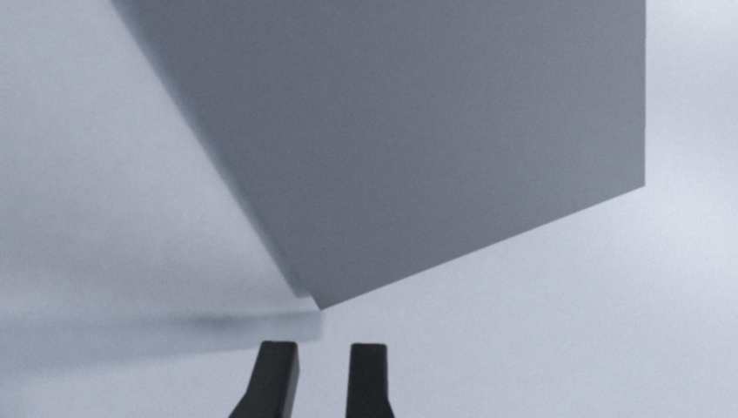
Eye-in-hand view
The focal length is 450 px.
Which way to the tile at column 413, row 120 from the tool tip, left or right?
=> right
Before approaching the surface at column 664, row 97, how far must I move horizontally and vertically to be lined up (inches)? Just the number. Use signs: + is right and down.
=> [2.7, -2.1]
what's the in-plane offset to the surface at column 399, row 260 from the tool tip's line
Report lengths in inches. Just the number. Use signs: + is right and down.
=> [0.6, -0.8]
